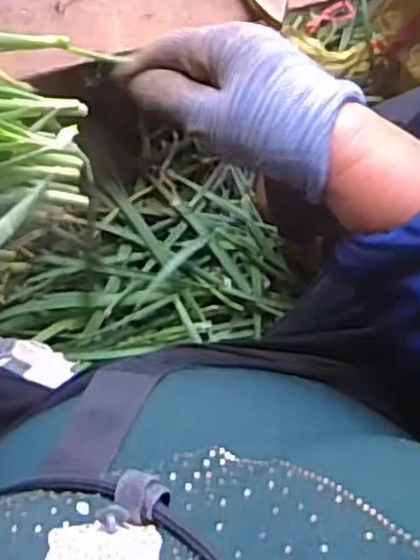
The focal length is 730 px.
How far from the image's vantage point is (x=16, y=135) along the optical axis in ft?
1.094

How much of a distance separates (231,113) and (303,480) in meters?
0.173

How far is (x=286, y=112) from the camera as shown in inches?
13.73

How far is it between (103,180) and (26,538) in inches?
19.70

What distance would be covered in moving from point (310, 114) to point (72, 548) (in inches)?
8.26

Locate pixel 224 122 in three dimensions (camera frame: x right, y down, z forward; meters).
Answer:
(0.008, -0.080, 0.360)

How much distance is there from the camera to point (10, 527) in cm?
28.4

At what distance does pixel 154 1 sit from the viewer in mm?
596

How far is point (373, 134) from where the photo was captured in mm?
356

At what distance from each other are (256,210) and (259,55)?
1.373 ft

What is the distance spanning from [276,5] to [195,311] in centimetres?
30.9

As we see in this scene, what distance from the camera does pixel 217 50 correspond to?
0.359 meters

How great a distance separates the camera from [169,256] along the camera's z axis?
71.4cm

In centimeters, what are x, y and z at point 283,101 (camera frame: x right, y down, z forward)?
(3.6, -8.8, 34.9)

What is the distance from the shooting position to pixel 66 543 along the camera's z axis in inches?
10.59

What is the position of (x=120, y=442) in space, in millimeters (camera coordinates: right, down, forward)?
(-41, 71, 355)

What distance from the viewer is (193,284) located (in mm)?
735

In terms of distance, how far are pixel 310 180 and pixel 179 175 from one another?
0.407 m
